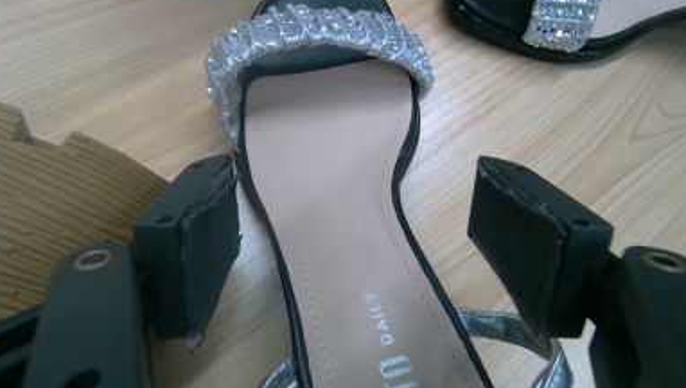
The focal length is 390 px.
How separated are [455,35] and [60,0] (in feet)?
0.69

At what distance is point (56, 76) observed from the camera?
175 millimetres

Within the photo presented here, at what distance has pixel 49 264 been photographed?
75 mm

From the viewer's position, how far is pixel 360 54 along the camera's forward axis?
181 mm

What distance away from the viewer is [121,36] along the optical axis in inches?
7.40

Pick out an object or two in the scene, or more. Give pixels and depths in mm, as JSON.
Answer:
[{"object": "tan boot", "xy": [31, 207], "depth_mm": 74}]

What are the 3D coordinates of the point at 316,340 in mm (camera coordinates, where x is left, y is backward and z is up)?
(7, -111, -42)

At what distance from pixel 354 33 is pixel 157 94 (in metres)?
0.10

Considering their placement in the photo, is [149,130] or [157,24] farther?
[157,24]

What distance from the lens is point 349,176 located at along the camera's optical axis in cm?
15.6

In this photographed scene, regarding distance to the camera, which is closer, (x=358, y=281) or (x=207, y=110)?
(x=358, y=281)

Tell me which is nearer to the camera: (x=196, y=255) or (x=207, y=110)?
(x=196, y=255)

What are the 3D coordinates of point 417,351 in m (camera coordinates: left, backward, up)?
(-0.021, -0.111, -0.044)

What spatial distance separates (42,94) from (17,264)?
0.14 metres

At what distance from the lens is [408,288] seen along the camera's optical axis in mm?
123

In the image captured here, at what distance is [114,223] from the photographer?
8.0 cm

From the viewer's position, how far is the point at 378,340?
0.366 ft

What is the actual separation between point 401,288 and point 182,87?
13.8 centimetres
